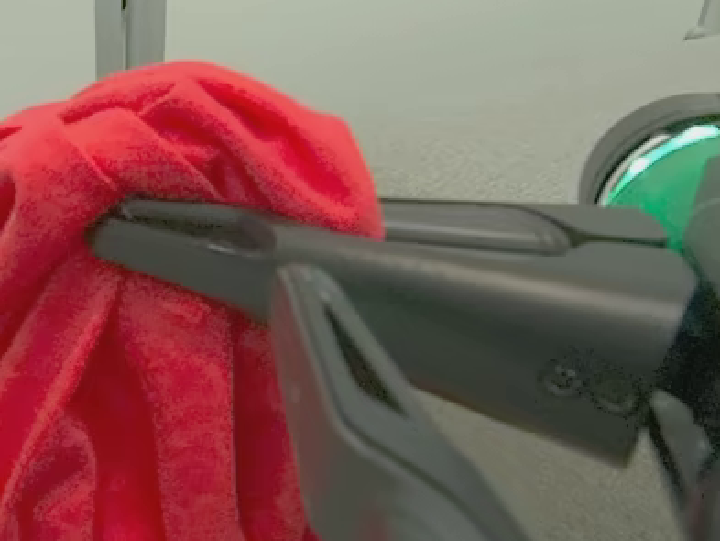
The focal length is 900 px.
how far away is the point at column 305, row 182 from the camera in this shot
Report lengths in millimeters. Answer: Approximately 138 millimeters.
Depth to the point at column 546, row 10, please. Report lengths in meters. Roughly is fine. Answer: Its depth is about 1.27 meters.
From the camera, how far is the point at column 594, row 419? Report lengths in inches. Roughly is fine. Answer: I'd say 5 inches.
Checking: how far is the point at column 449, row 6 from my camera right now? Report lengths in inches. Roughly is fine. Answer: That's 45 inches.
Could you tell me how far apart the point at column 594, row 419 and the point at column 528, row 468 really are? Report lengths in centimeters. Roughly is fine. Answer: About 42 centimeters, straight-line.
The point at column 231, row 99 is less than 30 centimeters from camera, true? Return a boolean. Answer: True
